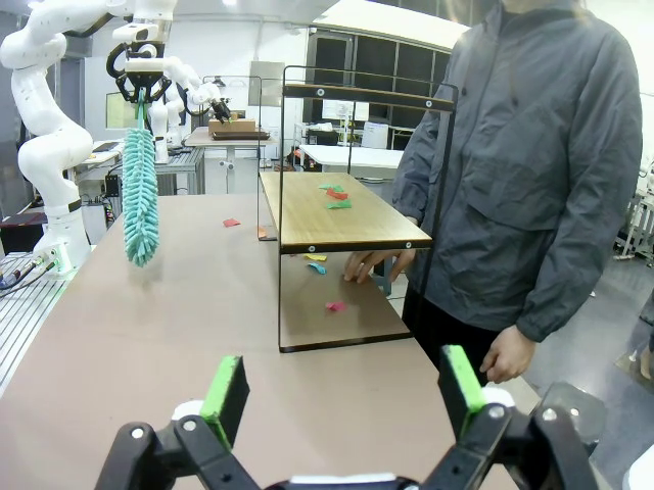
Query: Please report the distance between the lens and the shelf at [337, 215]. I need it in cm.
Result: 53.7 cm
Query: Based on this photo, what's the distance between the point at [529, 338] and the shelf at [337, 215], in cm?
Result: 33.9 cm
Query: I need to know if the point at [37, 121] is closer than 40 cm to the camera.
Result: no
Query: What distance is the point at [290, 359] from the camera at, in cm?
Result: 48.3 cm
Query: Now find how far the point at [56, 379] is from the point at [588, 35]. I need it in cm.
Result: 88.9 cm
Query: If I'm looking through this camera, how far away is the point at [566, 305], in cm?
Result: 43.6 cm
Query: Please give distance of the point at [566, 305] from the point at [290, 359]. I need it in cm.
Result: 39.3 cm
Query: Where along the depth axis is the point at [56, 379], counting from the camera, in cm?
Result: 37.7 cm
